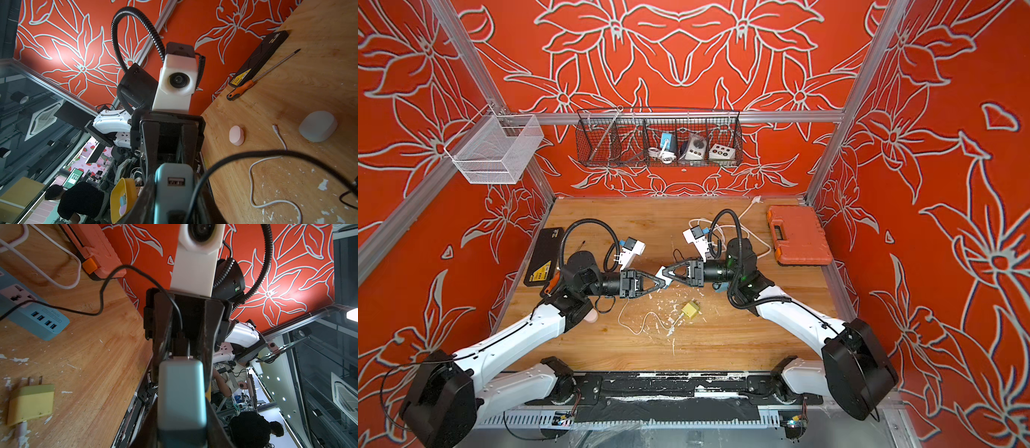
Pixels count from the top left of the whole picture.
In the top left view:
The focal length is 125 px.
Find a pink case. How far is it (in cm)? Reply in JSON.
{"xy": [236, 134], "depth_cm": 39.3}
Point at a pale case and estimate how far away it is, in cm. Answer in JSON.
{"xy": [317, 125], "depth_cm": 24.3}
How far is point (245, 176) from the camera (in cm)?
33.1
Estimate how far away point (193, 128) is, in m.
0.163
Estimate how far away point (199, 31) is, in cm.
58.2
